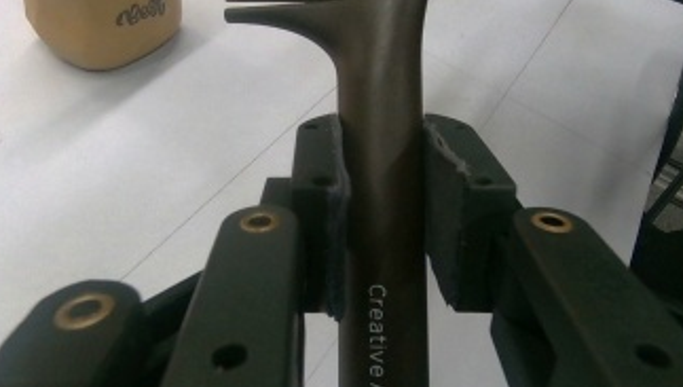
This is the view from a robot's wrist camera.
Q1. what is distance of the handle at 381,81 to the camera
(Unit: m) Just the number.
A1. 0.097

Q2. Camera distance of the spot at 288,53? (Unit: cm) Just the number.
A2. 31.0

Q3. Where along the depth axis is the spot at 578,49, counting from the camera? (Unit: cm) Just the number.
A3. 36.5

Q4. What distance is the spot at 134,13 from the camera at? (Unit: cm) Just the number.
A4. 25.7

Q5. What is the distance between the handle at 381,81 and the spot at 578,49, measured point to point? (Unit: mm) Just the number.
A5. 337

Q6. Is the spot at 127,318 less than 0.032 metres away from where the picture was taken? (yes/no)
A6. no

